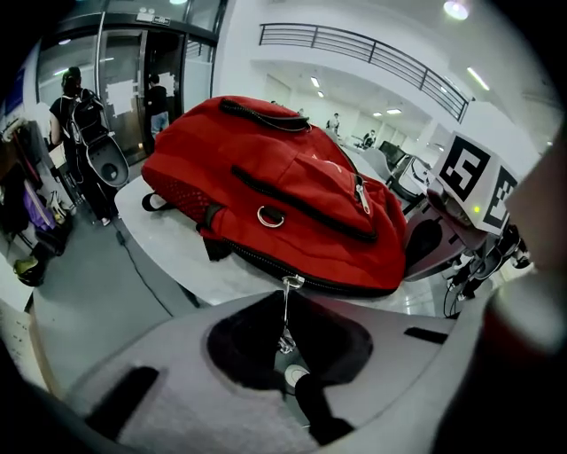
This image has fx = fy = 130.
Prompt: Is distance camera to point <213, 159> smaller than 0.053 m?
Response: No

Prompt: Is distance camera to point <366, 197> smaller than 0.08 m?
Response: No

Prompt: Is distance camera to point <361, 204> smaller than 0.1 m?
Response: No

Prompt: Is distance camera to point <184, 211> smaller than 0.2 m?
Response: Yes

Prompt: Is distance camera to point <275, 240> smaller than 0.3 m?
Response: Yes

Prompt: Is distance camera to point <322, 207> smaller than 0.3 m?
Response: Yes

